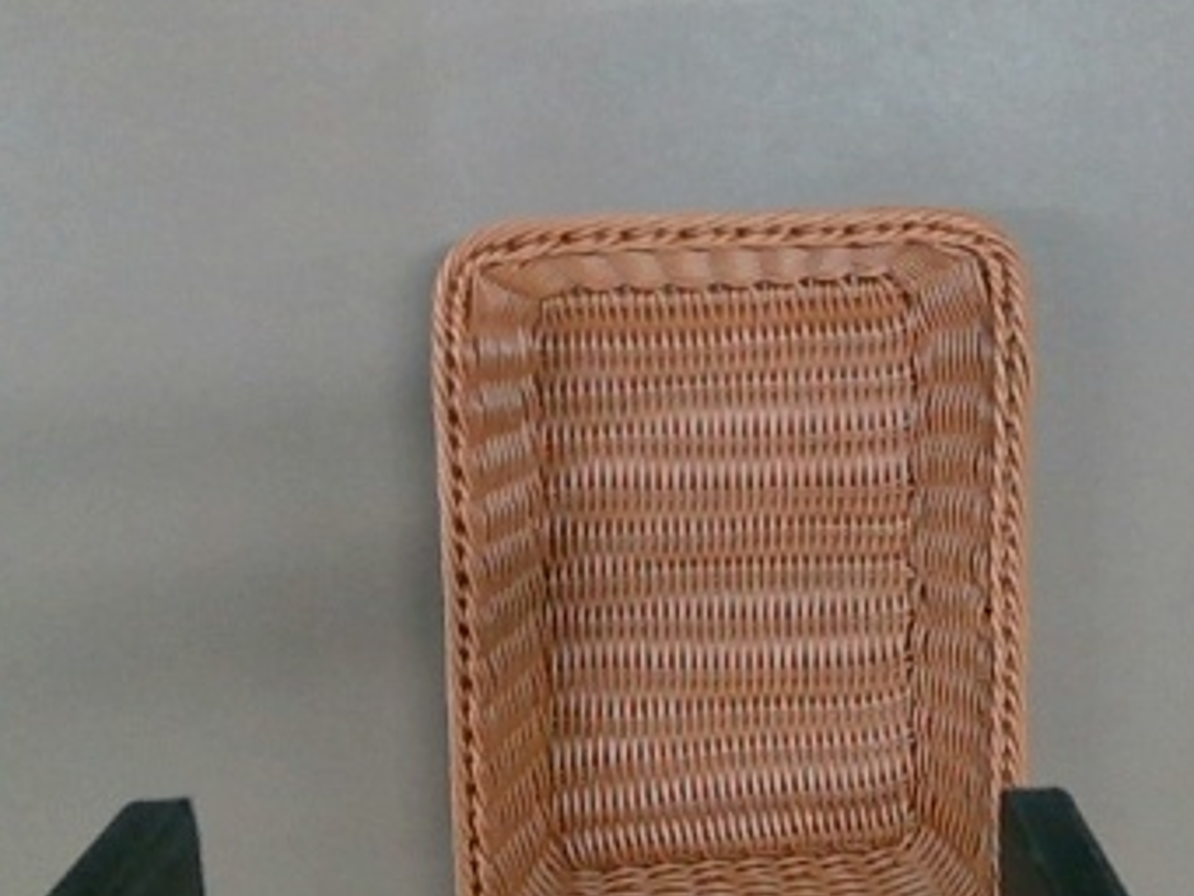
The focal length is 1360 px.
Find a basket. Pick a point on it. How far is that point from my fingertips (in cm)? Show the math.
Where the fingertips would meet: pixel (602, 817), depth ~ 16.4 cm
Basket: pixel (733, 432), depth ~ 61.5 cm
Ahead = object depth - fingertip depth = 61.5 - 16.4 = 45.1 cm
Right of the fingertips ~ 3.0 cm
Down from the fingertips ~ -1.1 cm
Distance = sqrt(ahead**2 + right**2 + down**2) = sqrt(45.1**2 + 3.0**2 + (-1.1)**2) = 45.2 cm
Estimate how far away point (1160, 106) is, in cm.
60.3
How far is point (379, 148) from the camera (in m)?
0.60
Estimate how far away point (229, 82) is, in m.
0.60
